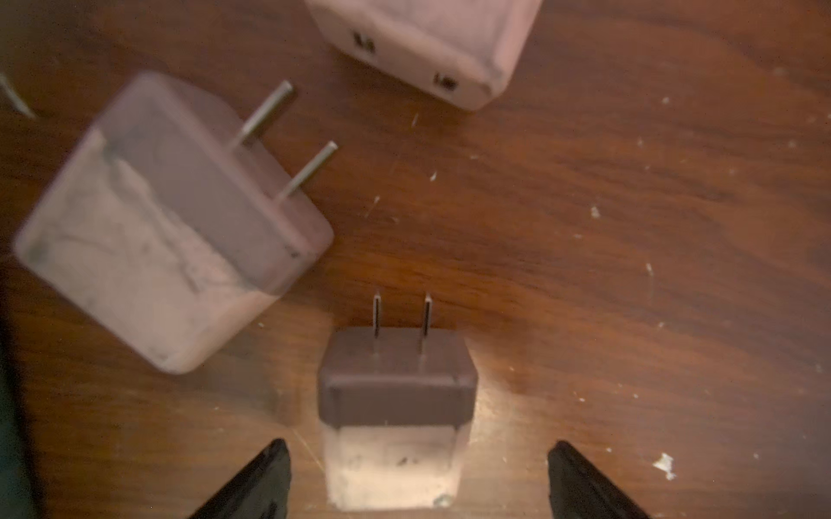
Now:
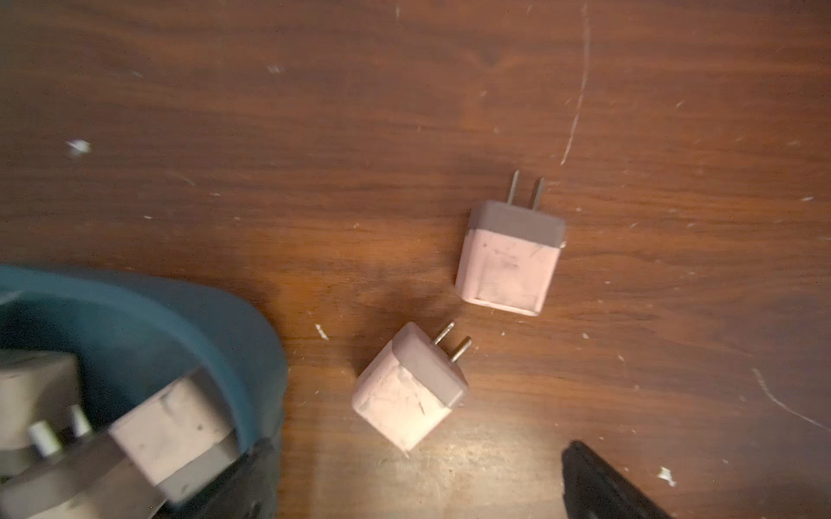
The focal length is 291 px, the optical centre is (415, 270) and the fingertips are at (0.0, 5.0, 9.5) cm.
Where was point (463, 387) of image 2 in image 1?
[296, 246]
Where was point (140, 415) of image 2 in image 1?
out of view
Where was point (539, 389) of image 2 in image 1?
[493, 305]
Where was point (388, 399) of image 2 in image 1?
[95, 244]
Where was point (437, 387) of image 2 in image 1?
[222, 231]
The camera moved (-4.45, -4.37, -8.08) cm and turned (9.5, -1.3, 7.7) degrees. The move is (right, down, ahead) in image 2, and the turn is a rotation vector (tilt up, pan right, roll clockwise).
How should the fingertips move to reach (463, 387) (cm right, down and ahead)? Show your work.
Match in image 1: (296, 246)
Lens distortion: small
Corrected for the turn = (296, 246) rotated by (-9.5, 1.3, -7.7) degrees = (304, 310)
Parallax in x = 304 - 463 = -159 px
Pixels from centre = 304 - 415 = -111 px
Depth = (focal length × move right - pixels from centre × move ahead) / parallax = (291 × (-4.45) - (-111) × (-8.08)) / (-159) = (-1294.95 - 896.88) / (-159) = -2191.83 / (-159) = 13.8 cm
Right of the camera ≈ 2.3 cm
Down from the camera ≈ 5.2 cm
From the fingertips = (right, down, depth) - fingertips = (2.3, 5.2, 13.8) - (0.0, 5.0, 9.5) = (2.3, 0.2, 4.3) cm
Between the fingers? no
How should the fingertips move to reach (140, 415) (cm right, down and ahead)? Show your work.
Match in image 1: out of view, so can't triangulate
Estimated depth ≈ 12.1 cm
Right of the camera ≈ -11.5 cm
Down from the camera ≈ 5.7 cm
From the fingertips = (right, down, depth) - fingertips = (-11.5, 5.7, 12.1) - (0.0, 5.0, 9.5) = (-11.5, 0.7, 2.6) cm
Between the fingers? no
